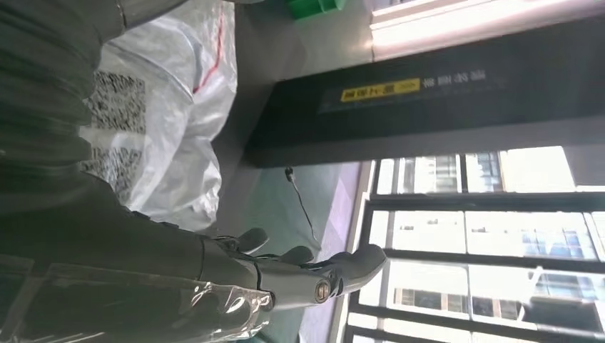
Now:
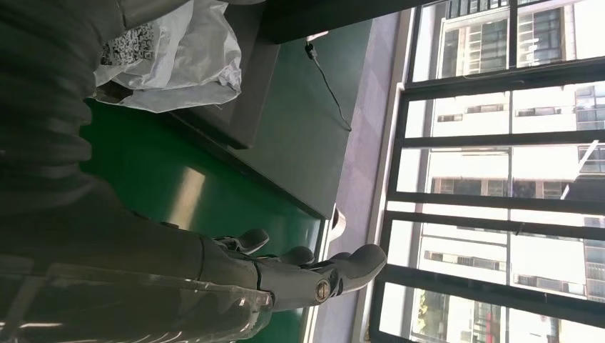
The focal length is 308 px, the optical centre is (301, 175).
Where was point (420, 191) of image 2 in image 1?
[382, 305]
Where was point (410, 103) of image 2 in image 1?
[374, 212]
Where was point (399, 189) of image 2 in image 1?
[361, 302]
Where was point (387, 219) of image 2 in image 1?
[348, 333]
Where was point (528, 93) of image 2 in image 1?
[478, 214]
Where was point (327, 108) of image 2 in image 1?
[299, 227]
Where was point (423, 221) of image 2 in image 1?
[384, 338]
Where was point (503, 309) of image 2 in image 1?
out of view
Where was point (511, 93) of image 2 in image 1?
[464, 212]
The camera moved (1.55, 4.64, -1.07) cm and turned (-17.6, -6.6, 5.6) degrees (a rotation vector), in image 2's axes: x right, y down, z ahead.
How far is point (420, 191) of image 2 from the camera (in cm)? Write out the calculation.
Match in image 1: (382, 305)
Lens distortion: small
With the camera's turn undone = (382, 305) rotated by (17.6, 6.6, -5.6) degrees = (421, 197)
Shift in y = 197 - 191 = 6 px, too small to triangulate
Estimated depth ~ 337.1 cm
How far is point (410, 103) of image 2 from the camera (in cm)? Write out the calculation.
Match in image 1: (374, 212)
Lens distortion: small
With the camera's turn undone = (374, 212) rotated by (17.6, 6.6, -5.6) degrees = (413, 107)
Shift in y = 107 - 103 = 4 px, too small to triangulate
Estimated depth ~ 376.7 cm
